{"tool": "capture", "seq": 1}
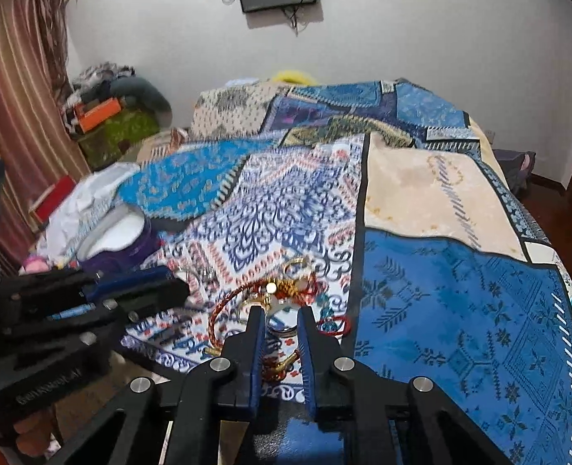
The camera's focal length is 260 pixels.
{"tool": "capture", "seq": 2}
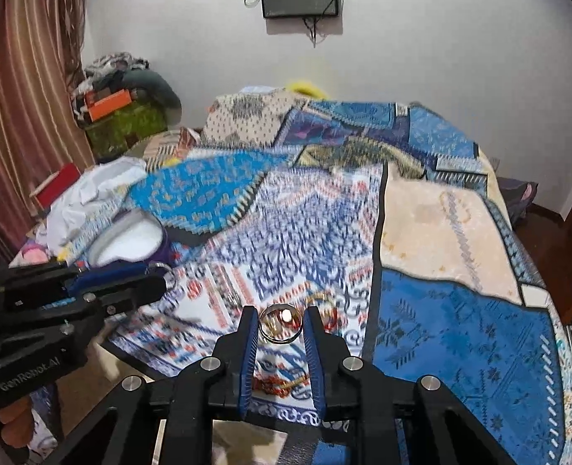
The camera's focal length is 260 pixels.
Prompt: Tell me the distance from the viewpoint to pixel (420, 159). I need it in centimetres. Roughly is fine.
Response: 51

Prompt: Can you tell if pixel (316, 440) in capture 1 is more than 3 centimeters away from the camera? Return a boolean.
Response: true

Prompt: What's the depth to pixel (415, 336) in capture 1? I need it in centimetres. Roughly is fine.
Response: 11

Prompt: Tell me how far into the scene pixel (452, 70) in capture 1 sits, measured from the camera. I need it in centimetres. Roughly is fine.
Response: 99

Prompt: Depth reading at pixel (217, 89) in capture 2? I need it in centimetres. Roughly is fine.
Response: 144

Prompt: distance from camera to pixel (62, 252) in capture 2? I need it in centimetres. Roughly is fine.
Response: 54

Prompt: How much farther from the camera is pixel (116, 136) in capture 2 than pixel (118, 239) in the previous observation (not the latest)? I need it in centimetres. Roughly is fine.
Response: 105

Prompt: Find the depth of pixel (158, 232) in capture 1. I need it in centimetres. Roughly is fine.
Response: 28

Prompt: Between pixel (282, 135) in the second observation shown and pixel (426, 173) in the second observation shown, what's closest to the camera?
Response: pixel (426, 173) in the second observation shown

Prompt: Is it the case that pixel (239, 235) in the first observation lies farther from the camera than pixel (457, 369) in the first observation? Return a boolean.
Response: true

